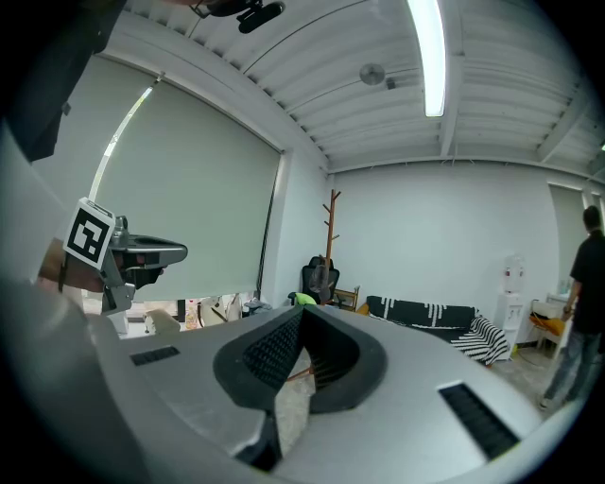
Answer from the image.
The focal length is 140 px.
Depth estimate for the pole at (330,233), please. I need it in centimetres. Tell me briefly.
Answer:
Looking through the camera, the pole at (330,233) is about 118.9 cm away.
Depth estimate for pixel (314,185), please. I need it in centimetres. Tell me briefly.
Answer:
Looking through the camera, pixel (314,185) is about 251.9 cm away.
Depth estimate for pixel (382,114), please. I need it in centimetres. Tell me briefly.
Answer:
Looking through the camera, pixel (382,114) is about 145.9 cm away.
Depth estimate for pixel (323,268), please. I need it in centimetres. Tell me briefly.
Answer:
Looking through the camera, pixel (323,268) is about 112.9 cm away.
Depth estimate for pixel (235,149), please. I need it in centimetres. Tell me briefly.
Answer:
Looking through the camera, pixel (235,149) is about 155.1 cm away.
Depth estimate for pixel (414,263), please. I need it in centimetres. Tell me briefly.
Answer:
Looking through the camera, pixel (414,263) is about 186.1 cm away.
